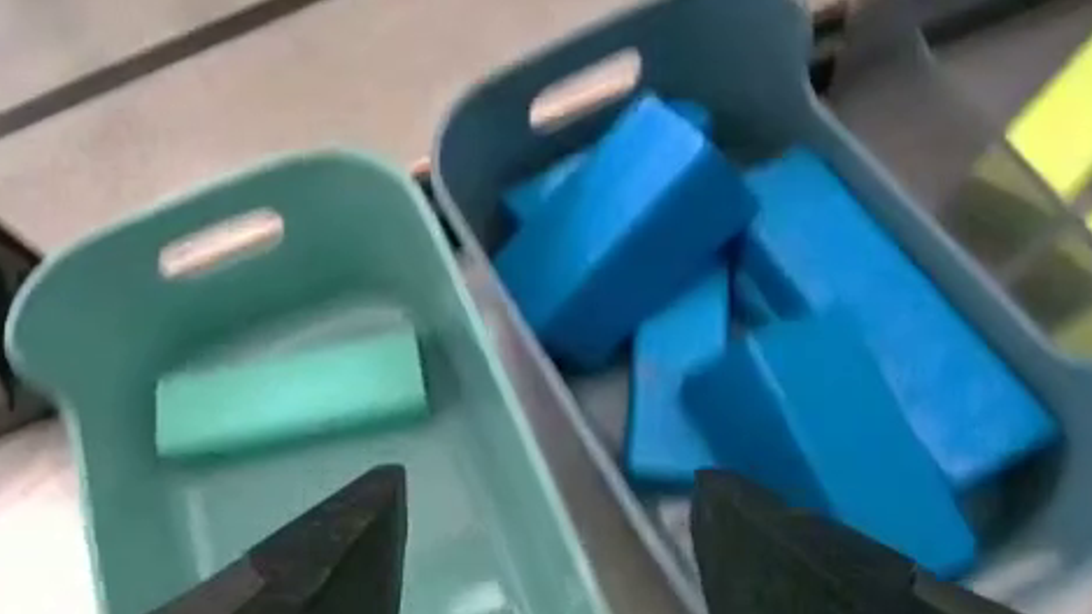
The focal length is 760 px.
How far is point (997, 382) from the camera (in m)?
0.168
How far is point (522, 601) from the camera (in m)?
0.193
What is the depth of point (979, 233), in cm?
20.8
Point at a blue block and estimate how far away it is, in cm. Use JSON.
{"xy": [820, 259], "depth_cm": 18.6}
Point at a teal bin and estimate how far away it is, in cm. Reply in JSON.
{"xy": [308, 259], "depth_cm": 20.6}
